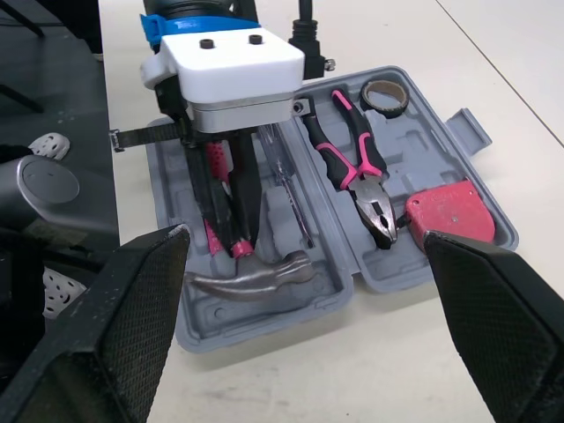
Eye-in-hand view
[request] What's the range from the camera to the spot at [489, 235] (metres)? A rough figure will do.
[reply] ~0.24 metres
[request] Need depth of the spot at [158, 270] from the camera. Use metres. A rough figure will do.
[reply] ~0.08 metres
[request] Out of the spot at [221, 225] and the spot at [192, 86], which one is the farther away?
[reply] the spot at [221, 225]
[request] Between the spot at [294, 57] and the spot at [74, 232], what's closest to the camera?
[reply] the spot at [294, 57]
